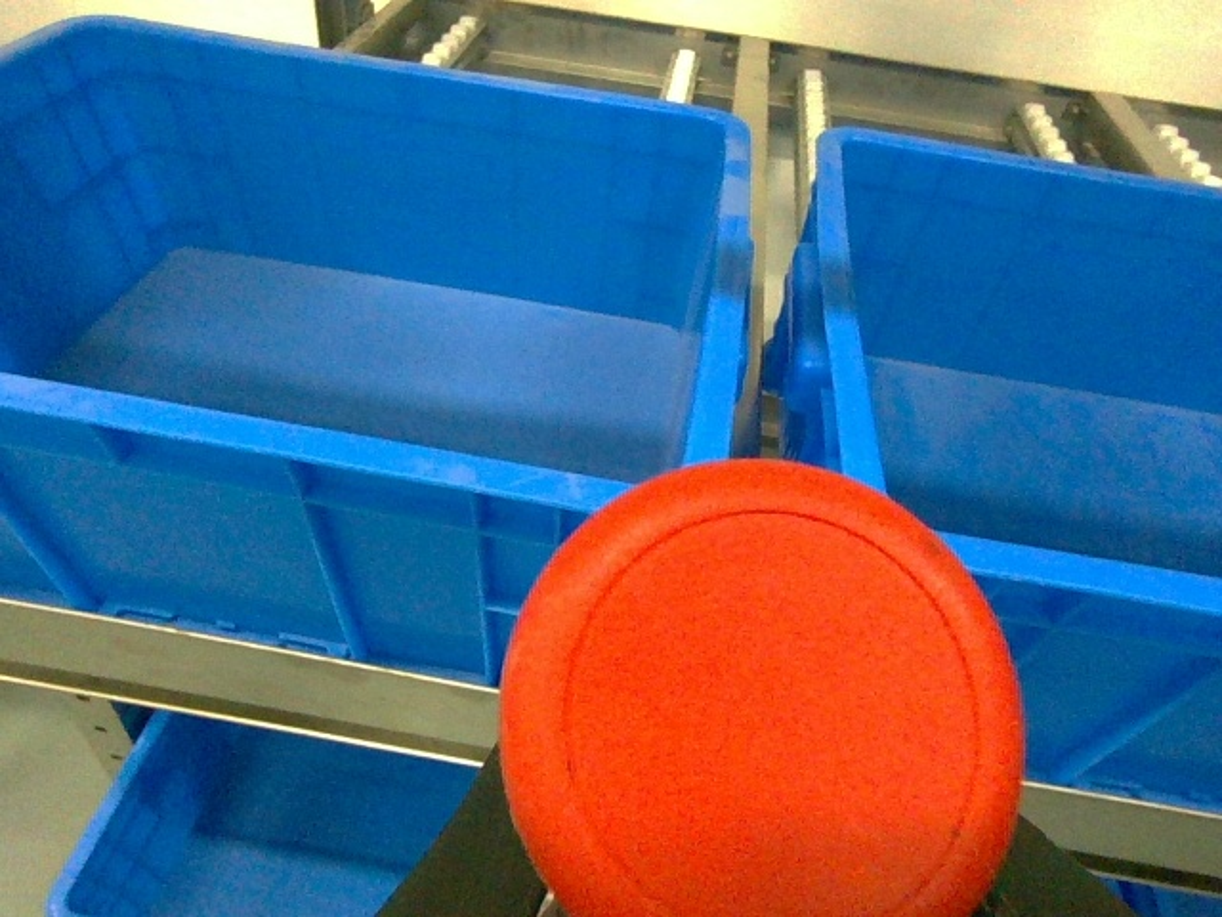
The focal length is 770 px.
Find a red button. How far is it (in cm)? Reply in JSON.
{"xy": [760, 717], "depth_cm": 6.3}
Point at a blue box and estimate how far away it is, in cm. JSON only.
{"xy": [354, 323], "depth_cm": 53.2}
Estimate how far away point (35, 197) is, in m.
0.445
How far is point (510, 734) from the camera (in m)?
0.064
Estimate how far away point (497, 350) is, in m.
0.525
